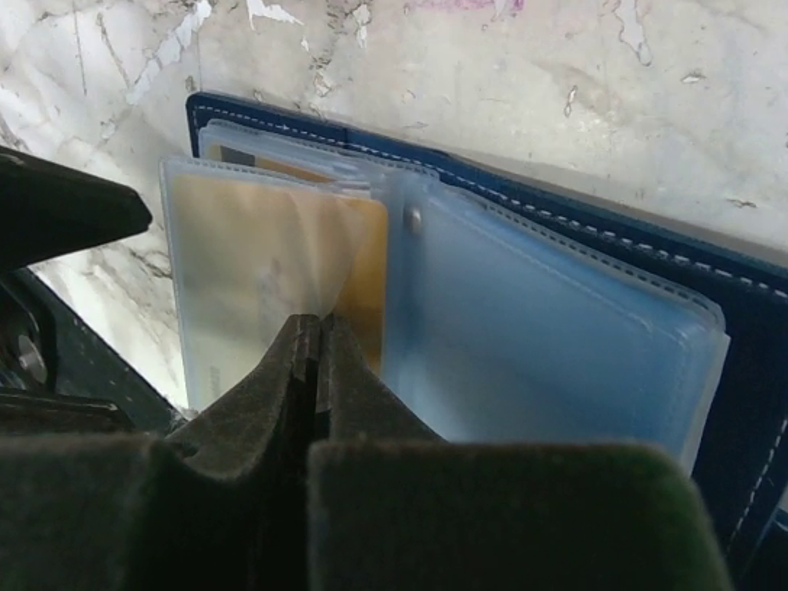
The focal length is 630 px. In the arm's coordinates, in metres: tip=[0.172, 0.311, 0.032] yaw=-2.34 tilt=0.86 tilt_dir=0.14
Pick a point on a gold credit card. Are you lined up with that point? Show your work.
Gold credit card: at (361, 260)
Spot straight below the gripper: (377, 297)
Offset right in the image: about 0.007 m, ignoring height (the point only appears left of the landing spot because of the viewpoint)
Offset up in the image: about 0.016 m
Image right, in the arm's axes = (cos(yaw), sin(yaw)) = (cos(-2.34), sin(-2.34)) = (-0.696, -0.718)
Image up, in the arm's axes = (-sin(yaw), cos(yaw)) = (0.718, -0.696)
Move = offset right * image right + offset up * image up = 0.007 * (-0.696, -0.718) + 0.016 * (0.718, -0.696) = (0.007, -0.016) m
Target = tip + move = (0.172, 0.311) + (0.007, -0.016) = (0.179, 0.295) m
Length of the move = sqrt(0.007^2 + (-0.016)^2) = 0.017 m
Lined up (within 0.02 m)? 0.017 < 0.02, so yes
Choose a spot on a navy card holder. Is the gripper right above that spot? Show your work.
Navy card holder: at (774, 319)
Spot straight below the gripper: (377, 297)
Offset right in the image: about 0.084 m
Offset up in the image: about 0.026 m, ignoring height (the point only appears below the landing spot because of the viewpoint)
Image right, in the arm's axes = (cos(yaw), sin(yaw)) = (cos(-2.34), sin(-2.34)) = (-0.696, -0.718)
Image up, in the arm's axes = (-sin(yaw), cos(yaw)) = (0.718, -0.696)
Move = offset right * image right + offset up * image up = 0.084 * (-0.696, -0.718) + 0.026 * (0.718, -0.696) = (-0.040, -0.078) m
Target = tip + move = (0.172, 0.311) + (-0.040, -0.078) = (0.132, 0.233) m
Length of the move = sqrt((-0.040)^2 + (-0.078)^2) = 0.088 m
Lined up (within 0.02 m)? 0.088 >= 0.02, so no
